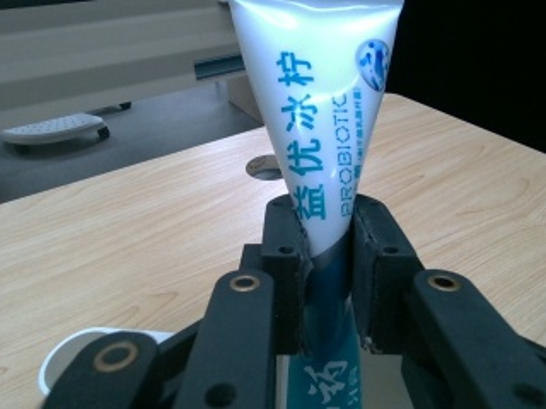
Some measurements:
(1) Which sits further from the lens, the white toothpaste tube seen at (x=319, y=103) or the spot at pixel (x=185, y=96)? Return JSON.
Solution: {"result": "spot at pixel (x=185, y=96)"}
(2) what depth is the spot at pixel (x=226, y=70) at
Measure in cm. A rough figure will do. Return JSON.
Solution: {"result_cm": 138}
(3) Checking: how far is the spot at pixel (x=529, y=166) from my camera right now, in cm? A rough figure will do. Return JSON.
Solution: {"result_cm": 35}
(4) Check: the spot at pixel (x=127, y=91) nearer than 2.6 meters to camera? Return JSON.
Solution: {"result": true}
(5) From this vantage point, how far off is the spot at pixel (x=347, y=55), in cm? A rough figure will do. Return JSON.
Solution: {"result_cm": 8}
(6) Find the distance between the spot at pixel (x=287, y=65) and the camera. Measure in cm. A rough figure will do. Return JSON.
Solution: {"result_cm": 8}
